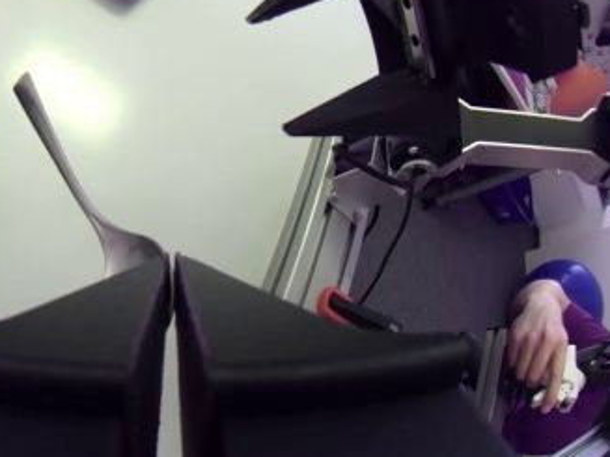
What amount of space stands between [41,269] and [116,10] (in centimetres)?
26.1

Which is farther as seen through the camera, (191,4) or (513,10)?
(191,4)

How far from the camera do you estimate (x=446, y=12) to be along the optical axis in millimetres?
181

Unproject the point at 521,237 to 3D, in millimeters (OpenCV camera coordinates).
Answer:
(1813, 146, 3182)

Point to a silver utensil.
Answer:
(66, 161)

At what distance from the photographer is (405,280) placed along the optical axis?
1827 mm

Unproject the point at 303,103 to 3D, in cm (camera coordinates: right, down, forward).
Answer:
(0.1, -15.0, 50.0)

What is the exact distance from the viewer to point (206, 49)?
411mm

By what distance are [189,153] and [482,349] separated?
56.4 cm

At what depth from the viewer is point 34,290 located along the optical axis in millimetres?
259

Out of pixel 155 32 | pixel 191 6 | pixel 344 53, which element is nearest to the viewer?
pixel 155 32

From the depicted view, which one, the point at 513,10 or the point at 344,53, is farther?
the point at 344,53

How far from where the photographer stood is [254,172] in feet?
1.395

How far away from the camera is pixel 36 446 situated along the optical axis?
0.032m

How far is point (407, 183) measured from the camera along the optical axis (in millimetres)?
393

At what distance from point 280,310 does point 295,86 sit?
1.527ft

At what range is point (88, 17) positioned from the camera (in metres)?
0.319

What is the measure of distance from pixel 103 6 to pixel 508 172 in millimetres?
1821
